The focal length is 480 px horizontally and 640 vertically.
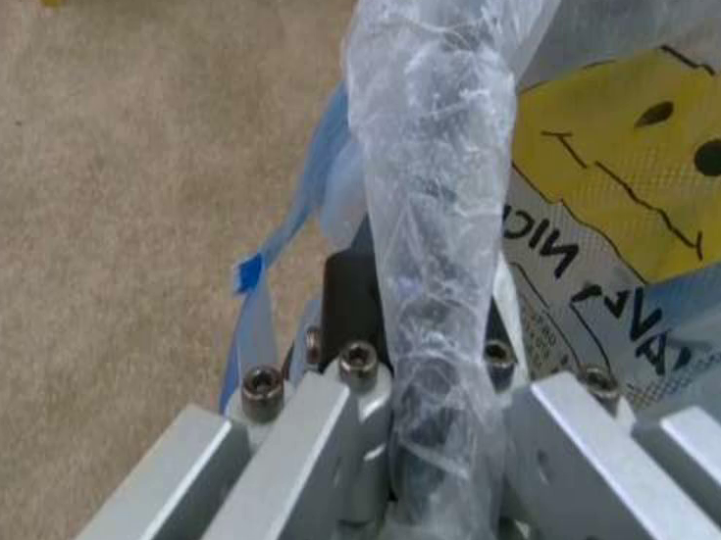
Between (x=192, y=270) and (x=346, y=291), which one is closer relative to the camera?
(x=346, y=291)

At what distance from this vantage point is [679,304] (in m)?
0.220

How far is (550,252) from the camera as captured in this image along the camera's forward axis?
251 mm

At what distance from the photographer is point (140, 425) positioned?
16.18 inches

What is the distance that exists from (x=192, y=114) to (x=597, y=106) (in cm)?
54.2

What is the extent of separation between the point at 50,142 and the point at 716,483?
65.7 centimetres

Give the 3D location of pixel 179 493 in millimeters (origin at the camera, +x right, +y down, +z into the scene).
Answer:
(-27, 25, 72)

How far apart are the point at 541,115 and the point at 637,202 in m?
0.055

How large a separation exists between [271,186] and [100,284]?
0.661 feet

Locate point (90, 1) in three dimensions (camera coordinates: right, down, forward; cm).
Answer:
(-41.1, -30.8, 70.9)

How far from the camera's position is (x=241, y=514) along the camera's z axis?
0.069m

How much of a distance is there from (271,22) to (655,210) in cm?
66.5

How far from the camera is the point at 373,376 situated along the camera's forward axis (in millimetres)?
98

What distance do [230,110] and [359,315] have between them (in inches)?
22.63

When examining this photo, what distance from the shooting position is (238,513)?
0.225ft

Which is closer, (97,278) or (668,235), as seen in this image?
(668,235)

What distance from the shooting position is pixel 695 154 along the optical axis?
18.8 cm

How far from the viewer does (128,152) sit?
0.568 meters

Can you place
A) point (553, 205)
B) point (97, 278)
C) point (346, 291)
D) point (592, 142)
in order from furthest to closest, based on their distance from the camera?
point (97, 278) → point (553, 205) → point (592, 142) → point (346, 291)

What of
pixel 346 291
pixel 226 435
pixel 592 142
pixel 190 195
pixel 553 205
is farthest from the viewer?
pixel 190 195

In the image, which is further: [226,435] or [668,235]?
[668,235]

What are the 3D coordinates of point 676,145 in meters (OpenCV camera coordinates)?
(0.125, -0.037, 0.189)

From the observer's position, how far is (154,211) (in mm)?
533
